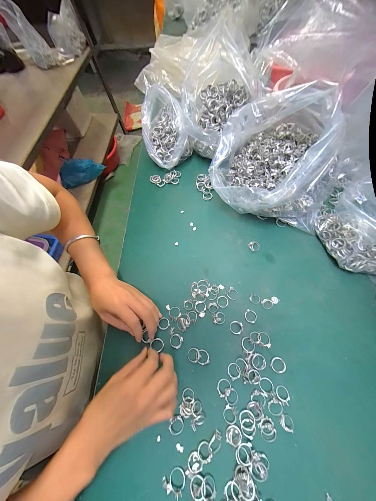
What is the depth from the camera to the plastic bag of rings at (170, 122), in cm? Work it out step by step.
Edges: (151, 85), (173, 168)
Actual span across the line of sight: about 21.0 cm
Span in the image = sqrt((173 - 151)^2 + (168 - 85)^2) = 86 px
Focal length: about 170 px
Distance from the camera = focal length * actual span / span in the image = 170 * 21.0 / 86 = 41.5 cm
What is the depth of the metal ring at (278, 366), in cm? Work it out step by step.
Edges: (277, 356), (277, 373)
Actual span across the line of sight: about 2.7 cm
Span in the image = 373 - 356 = 17 px
Distance from the camera = focal length * actual span / span in the image = 170 * 2.7 / 17 = 27.0 cm
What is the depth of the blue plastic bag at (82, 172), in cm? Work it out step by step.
Edges: (61, 181), (105, 166)
Actual span across the line of sight: about 30.4 cm
Span in the image = sqrt((105 - 61)^2 + (181 - 166)^2) = 46 px
Distance from the camera = focal length * actual span / span in the image = 170 * 30.4 / 46 = 112.3 cm
